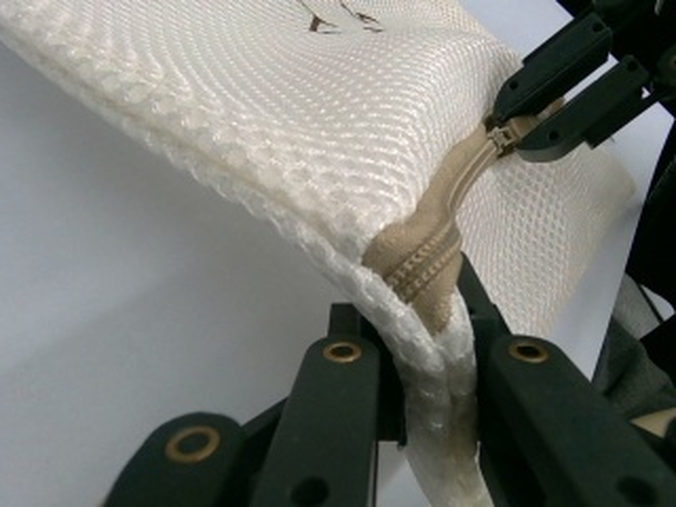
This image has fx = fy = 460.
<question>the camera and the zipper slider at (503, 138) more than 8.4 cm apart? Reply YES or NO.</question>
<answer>YES</answer>
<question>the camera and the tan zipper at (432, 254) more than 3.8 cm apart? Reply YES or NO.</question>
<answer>YES</answer>
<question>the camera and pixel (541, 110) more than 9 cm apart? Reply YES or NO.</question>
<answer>YES</answer>
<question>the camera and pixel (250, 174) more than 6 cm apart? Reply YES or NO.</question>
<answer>YES</answer>
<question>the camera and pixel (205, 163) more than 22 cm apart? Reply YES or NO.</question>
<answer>NO</answer>
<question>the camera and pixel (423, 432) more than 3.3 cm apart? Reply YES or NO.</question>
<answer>YES</answer>
